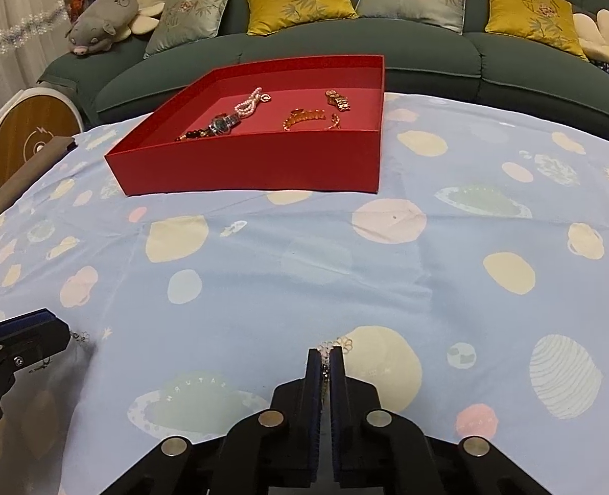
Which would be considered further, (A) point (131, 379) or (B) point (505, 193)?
(B) point (505, 193)

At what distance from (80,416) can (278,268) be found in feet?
0.500

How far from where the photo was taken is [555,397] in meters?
0.101

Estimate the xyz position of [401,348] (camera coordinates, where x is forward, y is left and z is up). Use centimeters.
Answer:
(13.7, -4.6, -4.7)

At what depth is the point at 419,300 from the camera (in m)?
0.154

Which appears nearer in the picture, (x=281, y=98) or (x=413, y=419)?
(x=413, y=419)

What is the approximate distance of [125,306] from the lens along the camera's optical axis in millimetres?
179

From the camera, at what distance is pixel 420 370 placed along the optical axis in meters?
0.128

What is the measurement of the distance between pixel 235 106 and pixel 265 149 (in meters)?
0.223

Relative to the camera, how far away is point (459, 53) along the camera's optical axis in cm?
67.2

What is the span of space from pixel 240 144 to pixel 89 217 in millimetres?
188

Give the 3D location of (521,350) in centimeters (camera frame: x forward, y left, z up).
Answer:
(12.2, -10.7, -4.9)

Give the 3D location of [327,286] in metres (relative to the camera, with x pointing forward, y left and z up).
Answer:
(0.169, -0.012, -0.021)

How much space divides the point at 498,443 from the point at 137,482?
0.134 metres

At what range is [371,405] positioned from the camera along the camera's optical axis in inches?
3.31

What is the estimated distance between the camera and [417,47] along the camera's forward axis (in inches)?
27.59

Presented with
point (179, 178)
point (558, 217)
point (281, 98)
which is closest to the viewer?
point (558, 217)

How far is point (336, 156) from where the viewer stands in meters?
0.203

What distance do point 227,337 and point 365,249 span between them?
93 millimetres

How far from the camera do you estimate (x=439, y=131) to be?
275 millimetres

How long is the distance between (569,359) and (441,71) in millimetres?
828

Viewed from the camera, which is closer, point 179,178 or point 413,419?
point 413,419

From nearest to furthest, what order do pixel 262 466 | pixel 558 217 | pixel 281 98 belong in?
pixel 262 466
pixel 558 217
pixel 281 98
